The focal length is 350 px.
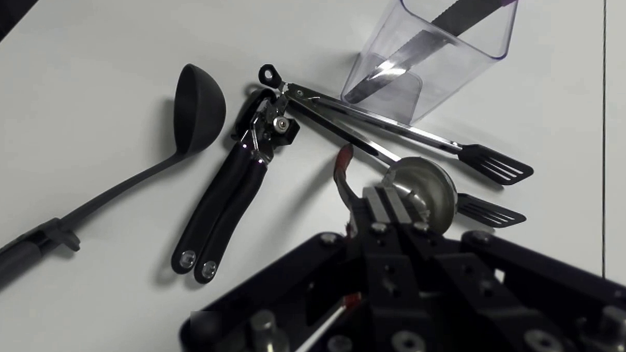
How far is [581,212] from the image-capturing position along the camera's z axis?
0.484 metres

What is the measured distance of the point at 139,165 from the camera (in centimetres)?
35.5

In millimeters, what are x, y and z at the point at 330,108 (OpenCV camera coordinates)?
(22, -81, 424)

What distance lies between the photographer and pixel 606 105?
56.6 centimetres

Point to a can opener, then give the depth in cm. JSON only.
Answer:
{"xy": [247, 188], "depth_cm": 35.3}

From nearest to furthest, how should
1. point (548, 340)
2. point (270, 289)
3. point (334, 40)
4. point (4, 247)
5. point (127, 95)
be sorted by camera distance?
point (548, 340) < point (270, 289) < point (4, 247) < point (127, 95) < point (334, 40)

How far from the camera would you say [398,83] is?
0.379 m

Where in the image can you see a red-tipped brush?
(342, 168)

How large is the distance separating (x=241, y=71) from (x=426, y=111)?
224 mm

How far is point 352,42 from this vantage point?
0.473 metres

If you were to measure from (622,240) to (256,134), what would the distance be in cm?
51.8

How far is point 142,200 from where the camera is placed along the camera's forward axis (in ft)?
1.135

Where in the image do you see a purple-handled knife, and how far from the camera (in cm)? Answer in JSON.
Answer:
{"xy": [413, 56], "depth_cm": 33.2}

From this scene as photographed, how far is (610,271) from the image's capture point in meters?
0.466

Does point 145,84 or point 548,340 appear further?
point 145,84

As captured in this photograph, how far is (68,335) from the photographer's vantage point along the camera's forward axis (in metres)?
0.299

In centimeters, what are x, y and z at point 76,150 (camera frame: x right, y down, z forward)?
(-22.9, -2.5, 34.4)

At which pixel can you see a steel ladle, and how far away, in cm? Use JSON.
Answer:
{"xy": [422, 188], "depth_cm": 38.3}

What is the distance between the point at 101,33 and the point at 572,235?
24.70 inches

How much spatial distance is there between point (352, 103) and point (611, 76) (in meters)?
0.489

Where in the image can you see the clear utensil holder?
(454, 75)

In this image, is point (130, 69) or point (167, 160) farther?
point (130, 69)
